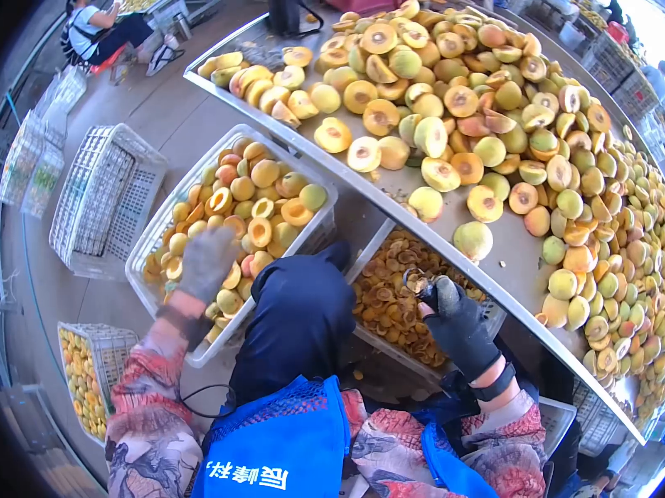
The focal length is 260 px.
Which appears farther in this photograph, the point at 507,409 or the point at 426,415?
the point at 426,415

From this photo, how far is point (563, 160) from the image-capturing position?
0.294 m

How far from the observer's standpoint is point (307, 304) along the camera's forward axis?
30.7 centimetres

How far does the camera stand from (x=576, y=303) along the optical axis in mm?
292

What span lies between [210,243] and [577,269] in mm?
623

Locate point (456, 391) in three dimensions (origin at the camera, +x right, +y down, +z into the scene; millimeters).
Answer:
(166, 200, 283)

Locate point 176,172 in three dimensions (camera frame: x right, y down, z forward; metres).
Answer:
(-0.631, -0.296, 0.852)

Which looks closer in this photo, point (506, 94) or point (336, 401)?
point (336, 401)

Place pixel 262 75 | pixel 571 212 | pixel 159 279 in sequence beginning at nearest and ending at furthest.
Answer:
pixel 571 212
pixel 262 75
pixel 159 279

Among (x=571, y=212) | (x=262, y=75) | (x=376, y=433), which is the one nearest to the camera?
(x=376, y=433)

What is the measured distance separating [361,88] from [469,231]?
0.309 meters

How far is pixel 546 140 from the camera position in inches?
11.76

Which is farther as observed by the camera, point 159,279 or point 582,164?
point 159,279

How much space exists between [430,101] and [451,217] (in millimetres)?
212

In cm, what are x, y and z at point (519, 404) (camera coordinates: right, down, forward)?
(24.3, 21.5, 22.6)

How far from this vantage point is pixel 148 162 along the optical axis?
2.873 feet

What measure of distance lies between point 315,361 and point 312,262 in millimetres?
137

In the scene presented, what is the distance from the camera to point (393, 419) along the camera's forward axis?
258 mm

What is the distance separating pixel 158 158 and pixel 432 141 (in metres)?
0.980

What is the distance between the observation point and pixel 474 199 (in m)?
0.357

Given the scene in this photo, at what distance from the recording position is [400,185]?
0.404 metres

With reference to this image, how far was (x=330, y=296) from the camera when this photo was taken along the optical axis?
320mm

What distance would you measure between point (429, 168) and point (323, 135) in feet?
0.588
